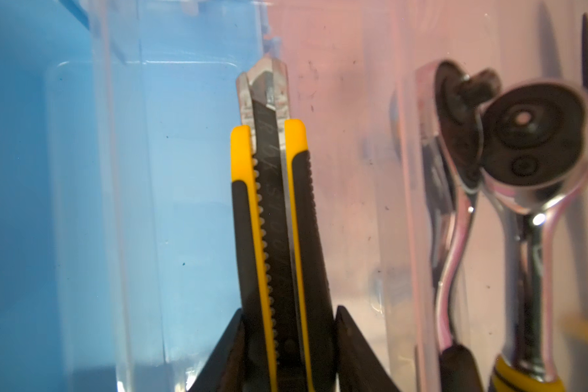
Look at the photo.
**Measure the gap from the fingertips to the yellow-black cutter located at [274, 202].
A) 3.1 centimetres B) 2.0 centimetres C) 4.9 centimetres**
C

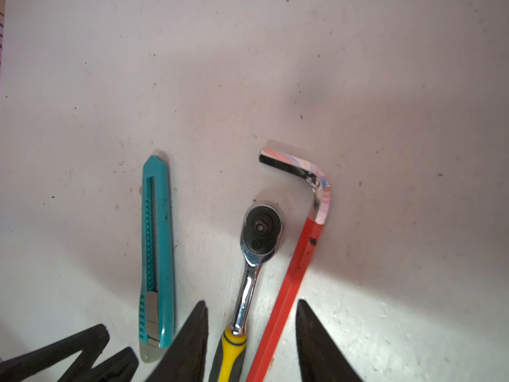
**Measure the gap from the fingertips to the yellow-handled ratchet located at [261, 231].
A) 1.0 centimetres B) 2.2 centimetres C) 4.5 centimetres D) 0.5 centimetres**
C

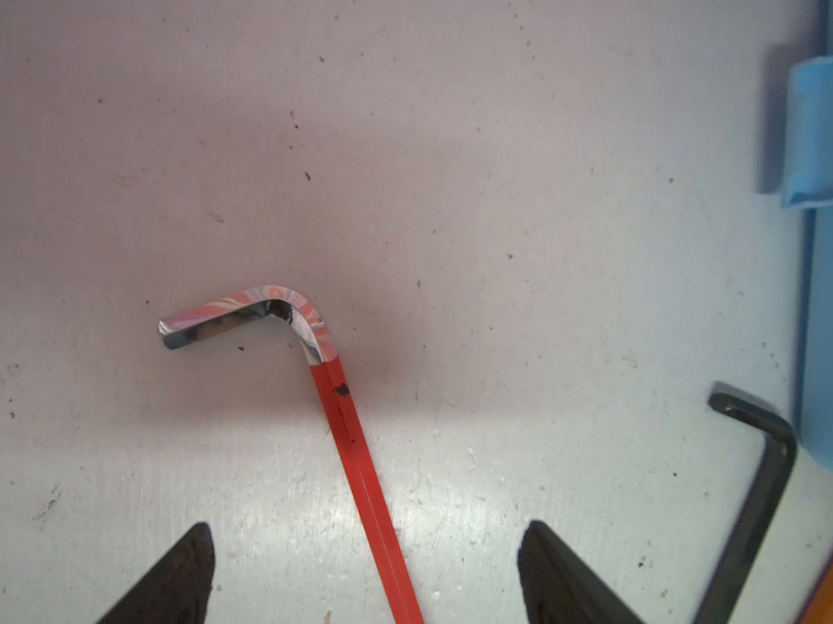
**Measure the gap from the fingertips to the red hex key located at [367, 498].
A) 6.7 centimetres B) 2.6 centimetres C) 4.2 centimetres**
C

